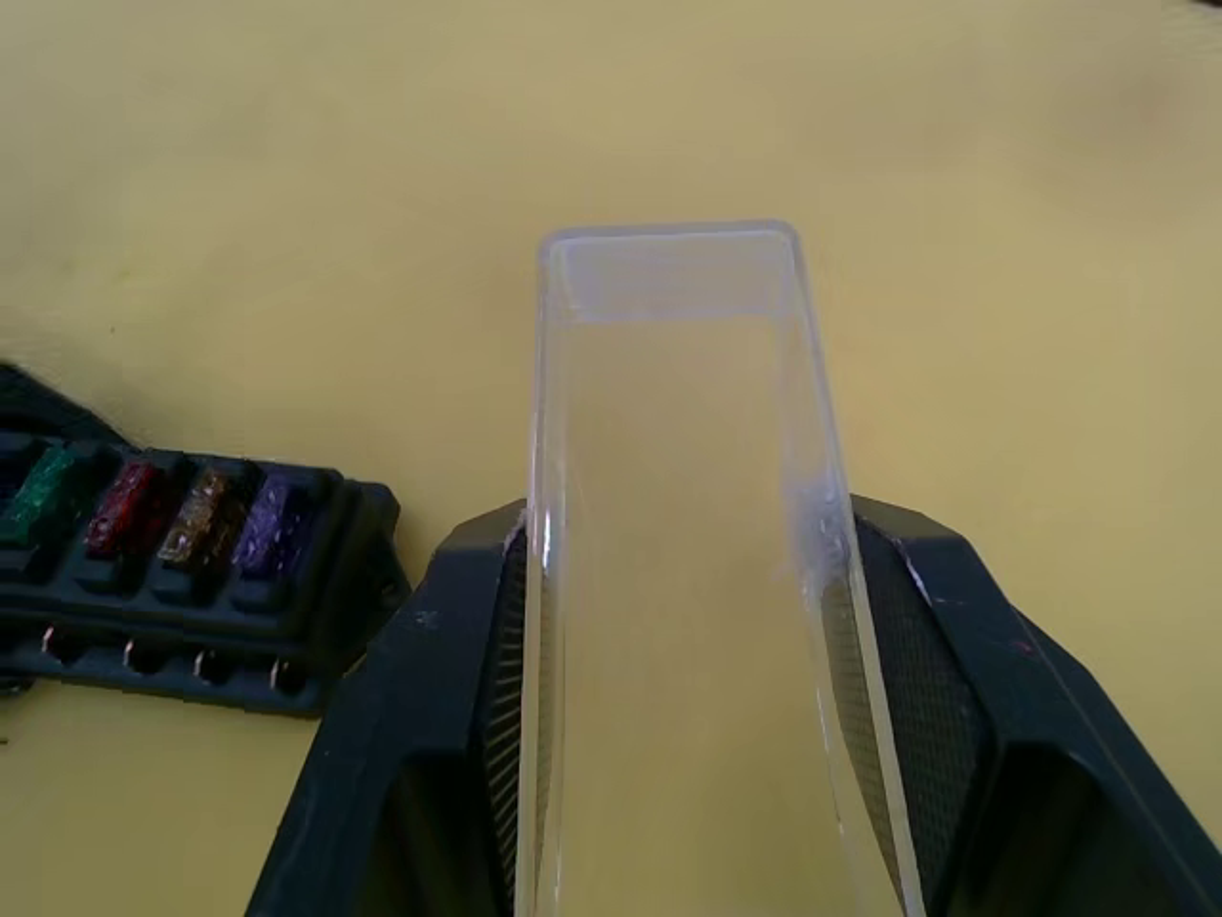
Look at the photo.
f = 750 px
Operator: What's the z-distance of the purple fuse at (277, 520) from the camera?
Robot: 136 millimeters
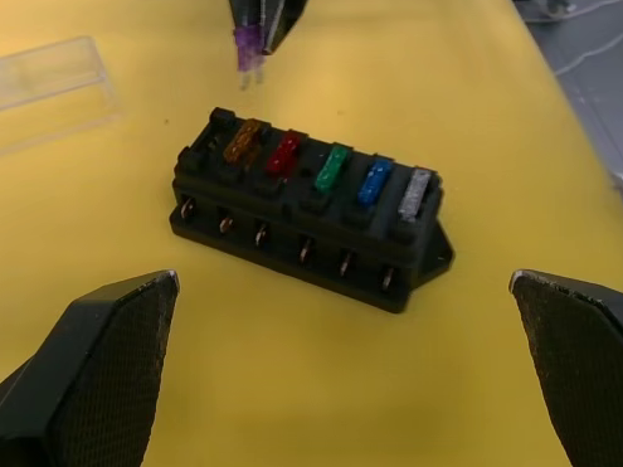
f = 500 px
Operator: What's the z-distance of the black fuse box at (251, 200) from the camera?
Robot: 171 millimeters
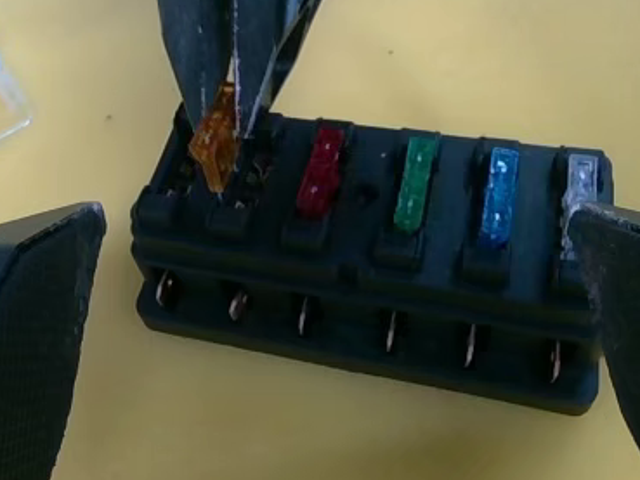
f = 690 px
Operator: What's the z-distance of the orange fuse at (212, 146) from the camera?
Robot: 123 millimeters
